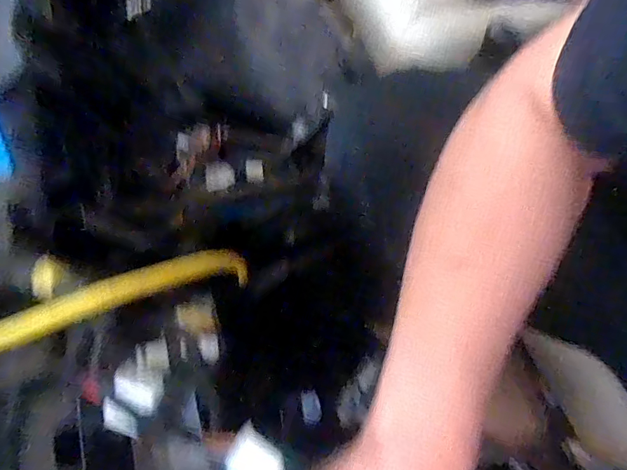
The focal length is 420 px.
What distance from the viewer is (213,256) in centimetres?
26.1

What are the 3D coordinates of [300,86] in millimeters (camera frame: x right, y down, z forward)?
(-34, -362, 1018)

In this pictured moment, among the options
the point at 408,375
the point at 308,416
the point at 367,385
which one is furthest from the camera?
the point at 367,385

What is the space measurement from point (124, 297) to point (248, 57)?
35.25 inches

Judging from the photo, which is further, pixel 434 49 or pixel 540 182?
pixel 434 49

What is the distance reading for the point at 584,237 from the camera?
0.339 metres

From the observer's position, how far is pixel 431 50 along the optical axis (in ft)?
2.644

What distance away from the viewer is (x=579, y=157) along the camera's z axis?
0.230 meters

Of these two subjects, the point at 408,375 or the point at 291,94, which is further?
the point at 291,94

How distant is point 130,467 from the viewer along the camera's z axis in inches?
8.87

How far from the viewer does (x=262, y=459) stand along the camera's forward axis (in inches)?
7.00

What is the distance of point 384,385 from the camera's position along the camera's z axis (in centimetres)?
26.7

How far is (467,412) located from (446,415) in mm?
12

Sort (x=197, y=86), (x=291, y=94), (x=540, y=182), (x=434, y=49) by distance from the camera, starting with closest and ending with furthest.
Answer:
(x=540, y=182)
(x=434, y=49)
(x=197, y=86)
(x=291, y=94)

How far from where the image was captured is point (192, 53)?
0.917 m

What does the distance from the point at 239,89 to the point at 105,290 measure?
0.854 metres

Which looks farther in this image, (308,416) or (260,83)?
(260,83)

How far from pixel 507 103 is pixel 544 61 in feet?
0.104

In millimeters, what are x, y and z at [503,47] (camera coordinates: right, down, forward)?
(248, -246, 554)

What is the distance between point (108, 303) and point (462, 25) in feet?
2.598

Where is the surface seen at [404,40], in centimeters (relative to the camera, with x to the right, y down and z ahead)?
(17.2, -36.7, 79.4)

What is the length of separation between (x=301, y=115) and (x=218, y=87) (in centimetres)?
20.3

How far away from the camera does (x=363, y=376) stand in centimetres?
67.3
